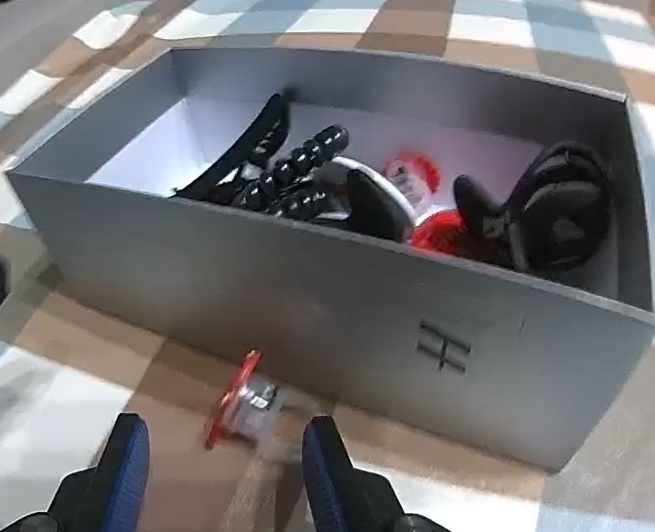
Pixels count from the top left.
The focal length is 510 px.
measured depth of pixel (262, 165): 18.5 centimeters
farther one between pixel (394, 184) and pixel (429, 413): pixel (394, 184)
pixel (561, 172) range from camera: 13.9 centimeters
